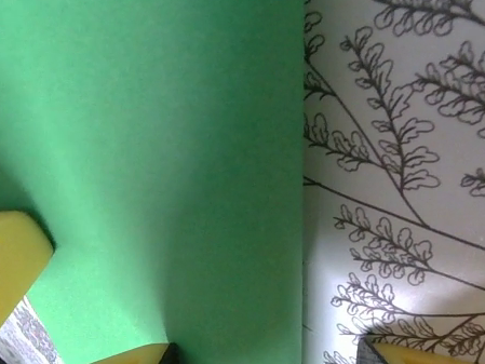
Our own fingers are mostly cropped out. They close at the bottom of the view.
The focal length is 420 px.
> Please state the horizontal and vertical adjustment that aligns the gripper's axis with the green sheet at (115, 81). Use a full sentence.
It's 29 mm left and 59 mm up.
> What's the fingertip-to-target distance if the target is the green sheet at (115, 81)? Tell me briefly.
Distance from the fingertips to the green sheet: 66 mm.
